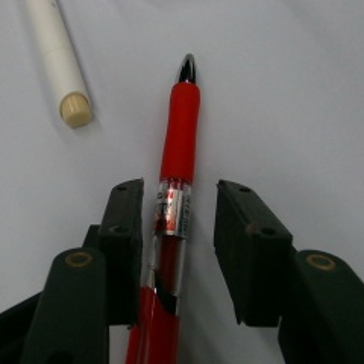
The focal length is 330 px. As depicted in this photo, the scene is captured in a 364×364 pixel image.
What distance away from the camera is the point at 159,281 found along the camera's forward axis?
103 millimetres

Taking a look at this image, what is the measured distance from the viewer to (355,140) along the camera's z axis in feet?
0.45

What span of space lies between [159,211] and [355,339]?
0.07m

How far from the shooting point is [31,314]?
0.199 ft

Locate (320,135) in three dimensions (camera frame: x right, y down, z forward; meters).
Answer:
(0.054, -0.018, 0.135)

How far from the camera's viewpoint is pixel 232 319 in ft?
0.36

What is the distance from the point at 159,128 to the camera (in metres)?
0.13

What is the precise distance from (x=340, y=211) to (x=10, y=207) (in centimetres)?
11.8

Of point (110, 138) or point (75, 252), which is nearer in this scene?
point (75, 252)

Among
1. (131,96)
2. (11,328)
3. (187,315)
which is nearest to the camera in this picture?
(11,328)

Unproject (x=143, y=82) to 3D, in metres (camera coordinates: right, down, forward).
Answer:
(-0.016, -0.040, 0.133)

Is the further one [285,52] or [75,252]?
[285,52]

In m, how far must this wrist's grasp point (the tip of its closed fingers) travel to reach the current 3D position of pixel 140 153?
0.02

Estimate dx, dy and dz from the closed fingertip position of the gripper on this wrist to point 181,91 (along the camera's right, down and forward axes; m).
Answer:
(0.003, -0.040, 0.011)

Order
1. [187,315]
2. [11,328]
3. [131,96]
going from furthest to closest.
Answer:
[131,96], [187,315], [11,328]

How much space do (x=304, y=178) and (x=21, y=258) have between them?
105mm

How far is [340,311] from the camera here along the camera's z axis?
56mm

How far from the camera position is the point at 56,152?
0.12 metres

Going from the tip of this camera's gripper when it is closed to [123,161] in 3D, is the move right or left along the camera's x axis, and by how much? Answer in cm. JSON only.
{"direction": "left", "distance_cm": 1.8}

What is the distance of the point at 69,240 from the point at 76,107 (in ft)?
0.16

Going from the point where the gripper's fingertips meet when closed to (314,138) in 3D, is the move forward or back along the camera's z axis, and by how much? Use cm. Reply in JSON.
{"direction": "forward", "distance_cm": 2.1}

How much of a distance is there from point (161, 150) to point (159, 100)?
0.072 feet

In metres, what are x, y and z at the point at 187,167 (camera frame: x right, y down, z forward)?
(0.002, -0.005, 0.116)

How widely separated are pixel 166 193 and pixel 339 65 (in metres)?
0.10

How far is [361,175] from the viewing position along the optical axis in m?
0.13

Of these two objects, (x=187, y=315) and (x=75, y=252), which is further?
(x=187, y=315)

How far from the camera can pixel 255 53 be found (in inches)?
5.68
